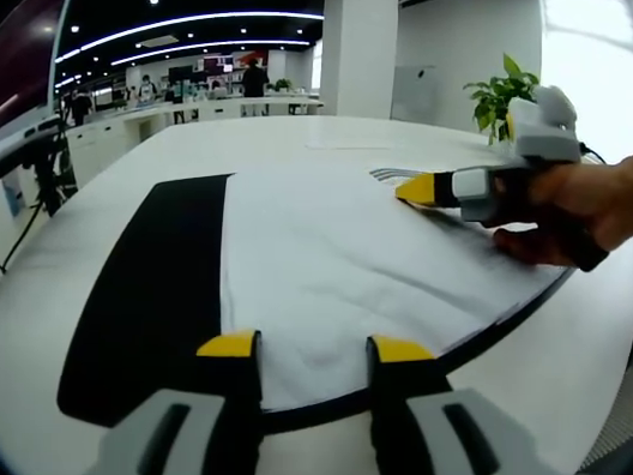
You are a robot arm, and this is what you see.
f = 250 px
(1) depth of the spot at column 401, row 148
[meters]
Solution: 0.531 meters
(2) The spot at column 444, row 85 or the spot at column 427, row 143, farther from camera?
Solution: the spot at column 444, row 85
(3) If you measured straight from the spot at column 427, row 143 to the spot at column 401, row 148 with a ruler, what would you get (meters)?
Solution: 0.174 meters
(4) Taking the spot at column 335, row 301 as the closer one, how much farther is the spot at column 361, row 80 (meters)?
Solution: 2.269 meters
